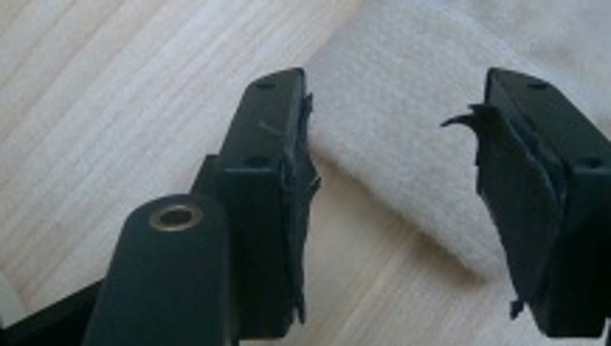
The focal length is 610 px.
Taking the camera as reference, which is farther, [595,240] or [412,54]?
[412,54]

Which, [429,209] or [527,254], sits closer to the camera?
[527,254]

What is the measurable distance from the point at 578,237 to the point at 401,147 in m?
0.075

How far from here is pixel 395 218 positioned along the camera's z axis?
6.35 inches

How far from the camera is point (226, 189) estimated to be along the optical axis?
8.1 centimetres

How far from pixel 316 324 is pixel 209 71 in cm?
7.6

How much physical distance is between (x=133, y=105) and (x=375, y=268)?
0.079 meters

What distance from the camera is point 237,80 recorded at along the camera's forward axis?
0.175m

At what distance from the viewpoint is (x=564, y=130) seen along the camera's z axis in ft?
0.276

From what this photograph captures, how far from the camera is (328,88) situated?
15.8 centimetres

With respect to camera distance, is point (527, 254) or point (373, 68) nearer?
point (527, 254)

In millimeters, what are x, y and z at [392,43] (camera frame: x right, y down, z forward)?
(24, -35, 161)

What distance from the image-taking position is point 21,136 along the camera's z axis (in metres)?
0.167

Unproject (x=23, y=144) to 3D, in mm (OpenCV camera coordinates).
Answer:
(-73, -8, 166)

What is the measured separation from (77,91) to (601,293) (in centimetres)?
14.2

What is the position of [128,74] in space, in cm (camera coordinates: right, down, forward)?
(-4.9, -2.8, 17.4)

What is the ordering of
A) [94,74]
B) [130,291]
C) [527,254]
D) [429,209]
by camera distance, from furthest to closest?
[94,74], [429,209], [527,254], [130,291]

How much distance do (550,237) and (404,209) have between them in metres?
0.068

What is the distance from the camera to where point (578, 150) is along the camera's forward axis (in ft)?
0.259

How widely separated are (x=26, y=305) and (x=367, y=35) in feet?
0.352

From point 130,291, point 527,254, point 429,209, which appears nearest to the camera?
point 130,291

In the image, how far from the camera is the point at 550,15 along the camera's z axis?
16.9cm

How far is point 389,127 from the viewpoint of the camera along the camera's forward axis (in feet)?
0.500
